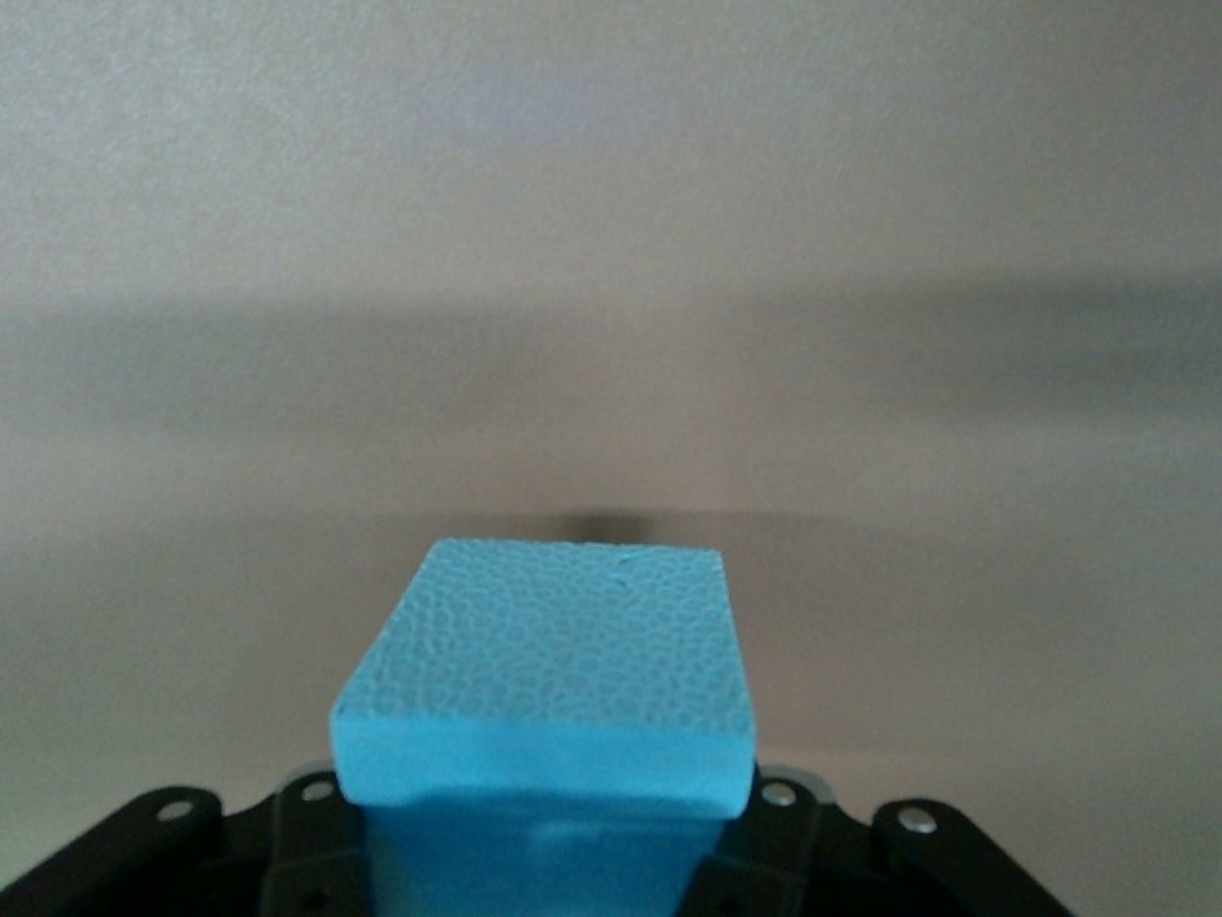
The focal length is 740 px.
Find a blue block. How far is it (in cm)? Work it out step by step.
Position in the image: (541, 679)
Endpoints: (350, 680), (745, 680)
Size in pixels = 745 − 350 = 395 px
Physical size ≈ 6.0 cm
Distance = focal length × physical size / size in pixels = 740 × 6.0 / 395 = 11.2 cm
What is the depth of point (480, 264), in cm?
16.8
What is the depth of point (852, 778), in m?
0.215
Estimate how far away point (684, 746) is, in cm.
10.3
